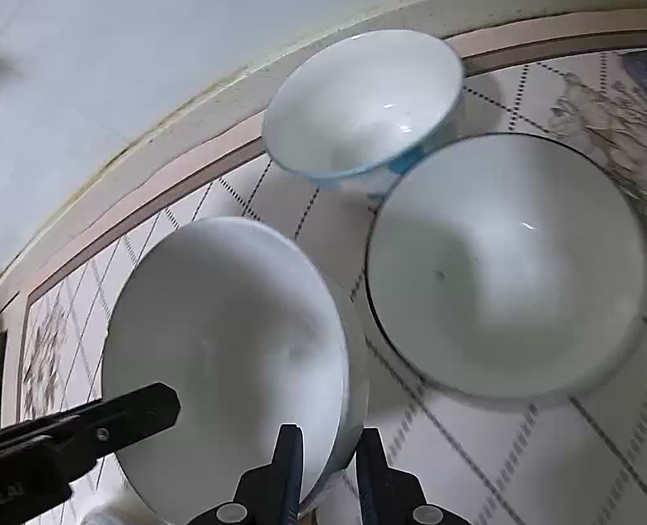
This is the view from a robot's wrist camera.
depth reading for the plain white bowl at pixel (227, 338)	6.8 inches.
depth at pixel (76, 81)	10.1 inches.
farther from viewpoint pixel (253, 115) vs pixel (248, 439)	Pixel (253, 115).
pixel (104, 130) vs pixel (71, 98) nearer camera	Pixel (71, 98).
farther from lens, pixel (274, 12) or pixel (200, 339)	Pixel (274, 12).
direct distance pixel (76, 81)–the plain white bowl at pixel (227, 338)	10.4 inches.
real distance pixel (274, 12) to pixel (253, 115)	3.7 inches.
